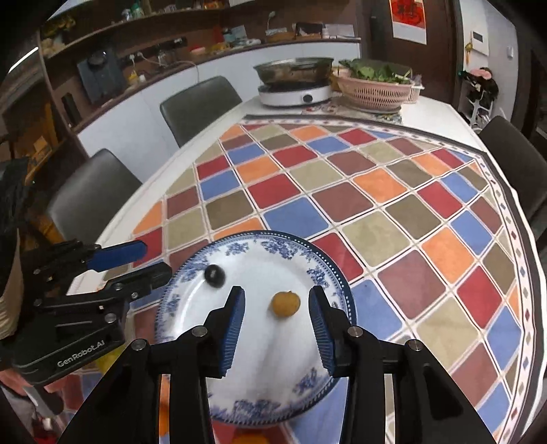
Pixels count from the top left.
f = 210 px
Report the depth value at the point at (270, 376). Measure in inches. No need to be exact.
6
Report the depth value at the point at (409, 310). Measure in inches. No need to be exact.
7
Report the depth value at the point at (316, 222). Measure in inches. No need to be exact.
11
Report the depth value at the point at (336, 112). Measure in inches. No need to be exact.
20
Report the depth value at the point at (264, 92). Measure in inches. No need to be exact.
22
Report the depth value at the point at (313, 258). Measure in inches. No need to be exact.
9
